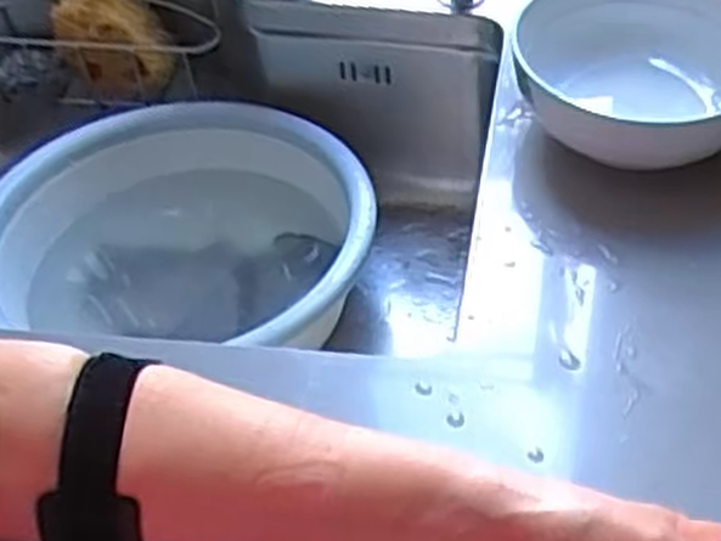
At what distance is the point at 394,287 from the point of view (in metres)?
0.903

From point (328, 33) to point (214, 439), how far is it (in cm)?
58.5

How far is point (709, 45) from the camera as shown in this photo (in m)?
0.685

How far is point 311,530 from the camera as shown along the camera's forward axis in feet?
1.220

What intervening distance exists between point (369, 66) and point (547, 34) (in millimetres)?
213

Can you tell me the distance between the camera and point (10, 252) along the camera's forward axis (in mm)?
943

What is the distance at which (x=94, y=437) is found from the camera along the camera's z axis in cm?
38.6

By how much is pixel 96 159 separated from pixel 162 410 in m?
0.603

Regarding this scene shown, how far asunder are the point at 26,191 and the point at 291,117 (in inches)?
9.70

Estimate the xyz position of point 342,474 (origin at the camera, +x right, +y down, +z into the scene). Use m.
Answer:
(-0.005, 0.079, 0.366)

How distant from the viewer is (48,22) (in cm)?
97.6

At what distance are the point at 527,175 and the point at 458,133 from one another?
24.1 centimetres

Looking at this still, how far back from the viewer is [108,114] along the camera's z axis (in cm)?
95.1

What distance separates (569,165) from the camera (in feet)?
2.194

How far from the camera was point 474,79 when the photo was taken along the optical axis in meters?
0.855

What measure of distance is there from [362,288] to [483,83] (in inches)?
8.73

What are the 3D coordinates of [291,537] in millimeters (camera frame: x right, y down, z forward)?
(-25, 106, 374)

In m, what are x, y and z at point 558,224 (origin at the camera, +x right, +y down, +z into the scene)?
(0.137, -0.032, 0.634)
